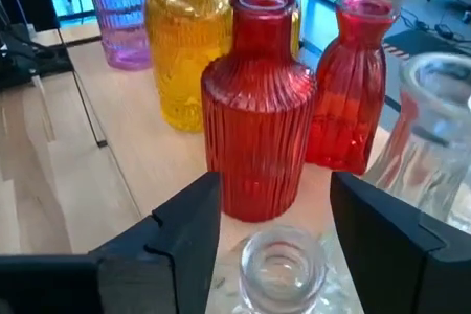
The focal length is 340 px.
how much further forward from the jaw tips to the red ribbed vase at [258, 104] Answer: 5.5 cm.
